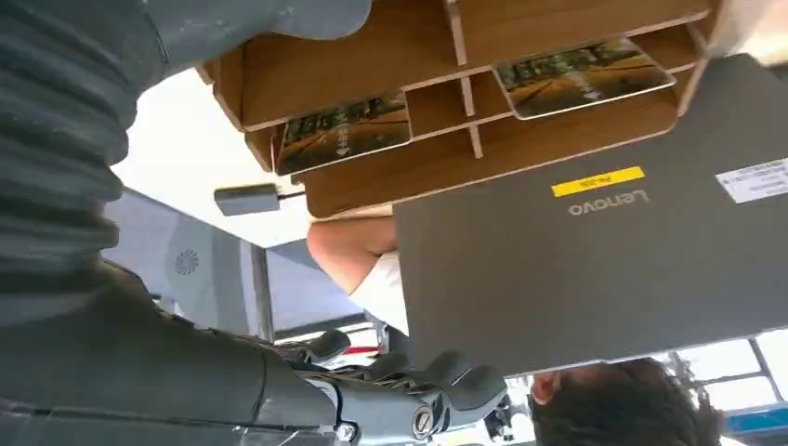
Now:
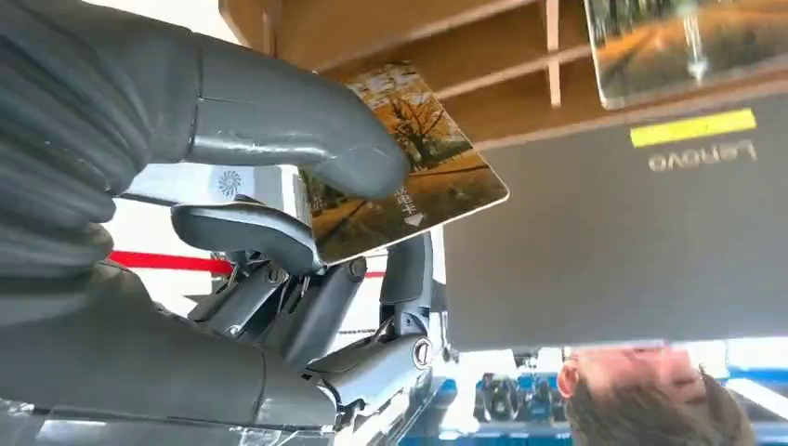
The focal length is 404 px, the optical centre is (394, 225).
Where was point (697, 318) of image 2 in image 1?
[624, 337]
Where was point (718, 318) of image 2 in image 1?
[640, 335]
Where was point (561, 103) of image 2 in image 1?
[483, 153]
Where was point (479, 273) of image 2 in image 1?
[435, 317]
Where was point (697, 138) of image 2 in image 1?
[602, 188]
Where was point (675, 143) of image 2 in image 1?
[585, 192]
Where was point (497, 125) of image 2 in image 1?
[436, 177]
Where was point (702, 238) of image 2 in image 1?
[618, 269]
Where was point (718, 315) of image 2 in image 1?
[640, 332]
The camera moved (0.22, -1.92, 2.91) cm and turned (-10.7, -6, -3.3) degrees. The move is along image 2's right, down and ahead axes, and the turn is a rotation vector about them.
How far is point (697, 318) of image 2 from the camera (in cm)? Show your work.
Match in image 1: (624, 337)
Lens distortion: small
Corrected for the turn = (624, 337) rotated by (10.7, 6, 3.3) degrees = (669, 278)
Disparity in y = 278 - 318 = -40 px
Pixels from centre = 278 - 225 = 53 px
Depth = (focal length * move down - pixels from centre * move ahead) / disparity = (404 * (-1.92) - 53 * 2.91) / (-40) = (-775.68 - 154.23) / (-40) = -929.91 / (-40) = 23.2 cm
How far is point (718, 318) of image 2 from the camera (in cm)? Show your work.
Match in image 1: (640, 335)
Lens distortion: small
Corrected for the turn = (640, 335) rotated by (10.7, 6, 3.3) degrees = (686, 277)
Disparity in y = 277 - 318 = -41 px
Pixels from centre = 277 - 225 = 52 px
Depth = (focal length * move down - pixels from centre * move ahead) / disparity = (404 * (-1.92) - 52 * 2.91) / (-41) = (-775.68 - 151.32) / (-41) = -927 / (-41) = 22.6 cm
